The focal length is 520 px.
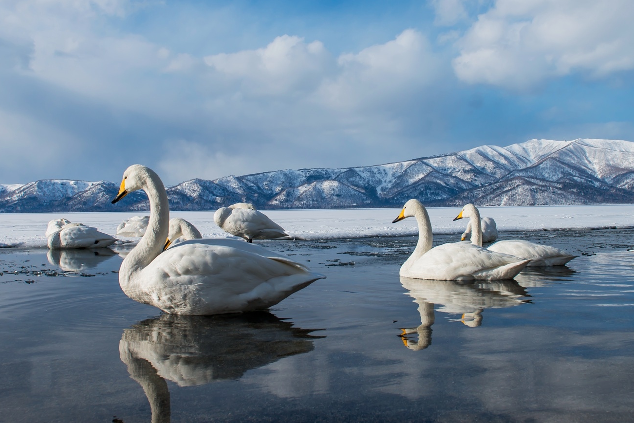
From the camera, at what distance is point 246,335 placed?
17.2ft

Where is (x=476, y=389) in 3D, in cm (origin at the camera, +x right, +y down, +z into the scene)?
(104, 116, 348)

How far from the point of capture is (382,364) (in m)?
4.10

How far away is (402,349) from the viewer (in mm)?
4496

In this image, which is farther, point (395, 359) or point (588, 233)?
point (588, 233)

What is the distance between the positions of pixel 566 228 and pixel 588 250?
41.3 ft

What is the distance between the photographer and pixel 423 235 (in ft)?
30.6

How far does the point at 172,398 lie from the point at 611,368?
311 centimetres

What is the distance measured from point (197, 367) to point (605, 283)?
22.3ft

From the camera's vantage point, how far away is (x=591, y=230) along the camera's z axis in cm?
2338

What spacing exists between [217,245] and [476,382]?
3246 mm

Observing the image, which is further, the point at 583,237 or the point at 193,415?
the point at 583,237

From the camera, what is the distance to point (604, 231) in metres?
22.9

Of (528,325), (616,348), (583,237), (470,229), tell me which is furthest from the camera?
(583,237)

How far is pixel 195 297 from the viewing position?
5.68 metres

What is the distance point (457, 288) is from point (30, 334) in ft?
19.0

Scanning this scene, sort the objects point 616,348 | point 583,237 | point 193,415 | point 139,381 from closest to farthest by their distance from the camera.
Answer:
point 193,415 < point 139,381 < point 616,348 < point 583,237

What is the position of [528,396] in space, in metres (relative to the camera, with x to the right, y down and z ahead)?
(1.33, 1.16, 3.35)

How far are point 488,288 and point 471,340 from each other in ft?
12.2

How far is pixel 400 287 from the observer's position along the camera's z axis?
8.11 m

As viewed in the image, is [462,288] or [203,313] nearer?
[203,313]

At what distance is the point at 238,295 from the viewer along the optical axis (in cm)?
580

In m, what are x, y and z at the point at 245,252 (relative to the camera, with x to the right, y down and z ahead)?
(-0.80, 0.45, 5.86)
